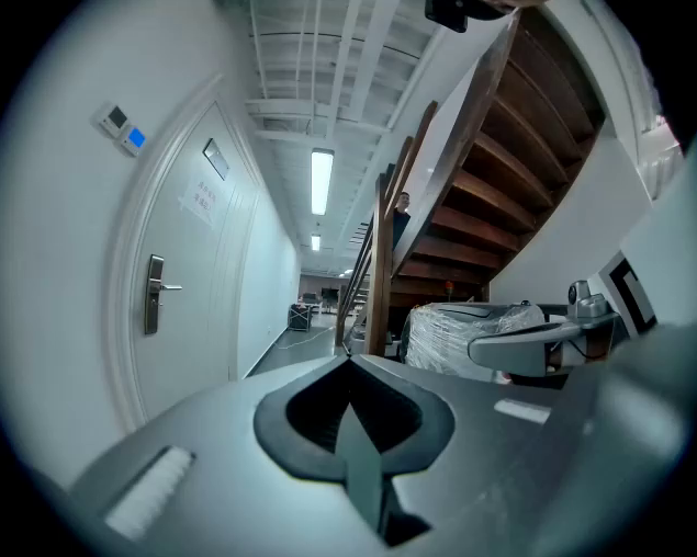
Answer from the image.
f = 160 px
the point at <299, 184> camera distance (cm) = 203
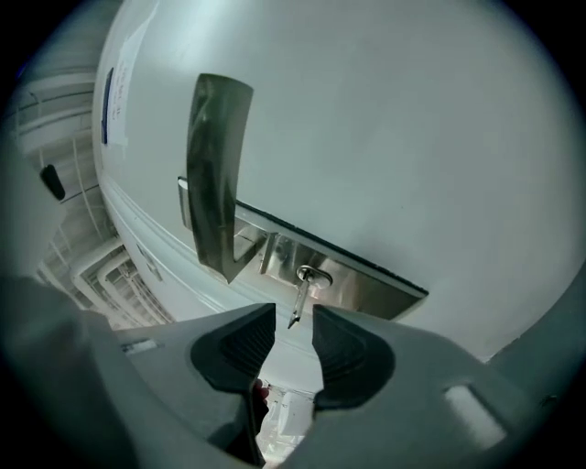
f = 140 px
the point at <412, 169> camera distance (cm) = 7
